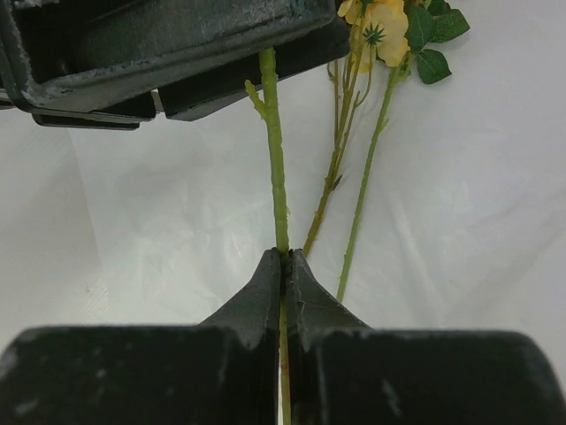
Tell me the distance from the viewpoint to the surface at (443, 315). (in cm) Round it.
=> 32
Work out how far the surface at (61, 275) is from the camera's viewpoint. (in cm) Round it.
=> 34
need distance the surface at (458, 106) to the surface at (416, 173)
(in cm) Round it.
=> 8
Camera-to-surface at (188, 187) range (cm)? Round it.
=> 34
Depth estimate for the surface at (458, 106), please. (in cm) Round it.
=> 35
